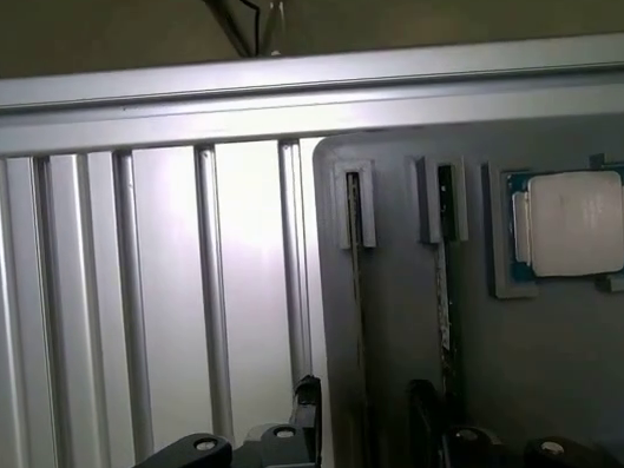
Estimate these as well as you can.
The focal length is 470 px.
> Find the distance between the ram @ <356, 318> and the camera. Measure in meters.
Roughly 0.20 m from the viewpoint.
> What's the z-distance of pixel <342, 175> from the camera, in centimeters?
18 cm, roughly.
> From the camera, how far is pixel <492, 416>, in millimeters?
200 mm, roughly.
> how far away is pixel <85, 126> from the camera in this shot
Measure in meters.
Pixel <85, 126> sits about 0.22 m away.
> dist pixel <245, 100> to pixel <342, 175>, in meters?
0.07 m or so.
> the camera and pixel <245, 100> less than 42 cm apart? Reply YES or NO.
YES
